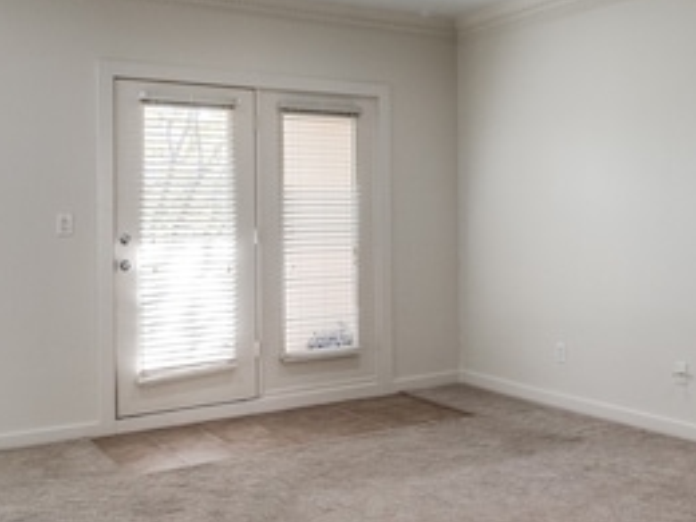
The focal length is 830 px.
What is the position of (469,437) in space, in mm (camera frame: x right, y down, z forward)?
(695, 993, 4691)

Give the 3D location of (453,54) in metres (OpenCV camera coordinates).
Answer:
(0.80, -1.54, 6.14)

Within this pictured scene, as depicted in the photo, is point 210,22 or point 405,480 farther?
point 210,22

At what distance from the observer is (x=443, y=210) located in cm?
614

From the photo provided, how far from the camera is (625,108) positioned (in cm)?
483

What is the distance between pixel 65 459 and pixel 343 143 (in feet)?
8.75

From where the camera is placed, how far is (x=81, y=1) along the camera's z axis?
192 inches

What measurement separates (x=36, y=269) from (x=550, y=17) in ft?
11.5

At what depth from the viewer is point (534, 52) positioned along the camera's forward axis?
5.47m

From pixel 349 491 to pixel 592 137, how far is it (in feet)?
8.70

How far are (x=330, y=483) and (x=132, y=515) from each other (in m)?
0.90

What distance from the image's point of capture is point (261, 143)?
541 cm

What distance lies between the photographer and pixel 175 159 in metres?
5.14

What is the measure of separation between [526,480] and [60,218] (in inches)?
115

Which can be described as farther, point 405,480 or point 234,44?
point 234,44

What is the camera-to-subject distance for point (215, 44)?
525 cm

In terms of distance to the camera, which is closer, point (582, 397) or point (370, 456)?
point (370, 456)

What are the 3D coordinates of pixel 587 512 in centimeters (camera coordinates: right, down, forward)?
(100, 105, 345)

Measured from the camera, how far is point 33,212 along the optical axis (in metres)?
4.75

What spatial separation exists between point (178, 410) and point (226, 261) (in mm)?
966

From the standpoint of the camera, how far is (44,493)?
391 cm
